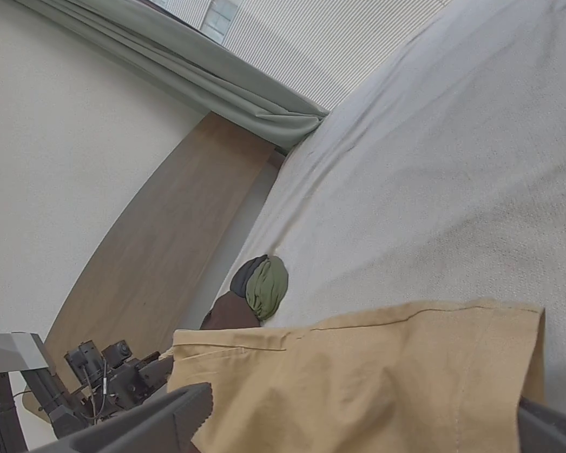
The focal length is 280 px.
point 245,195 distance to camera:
1307 millimetres
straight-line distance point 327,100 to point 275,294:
1139 millimetres
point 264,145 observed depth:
1468 millimetres
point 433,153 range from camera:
306 millimetres
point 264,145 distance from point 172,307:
908 millimetres
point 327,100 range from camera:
1329 millimetres
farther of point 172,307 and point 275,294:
point 172,307
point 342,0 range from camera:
955 millimetres
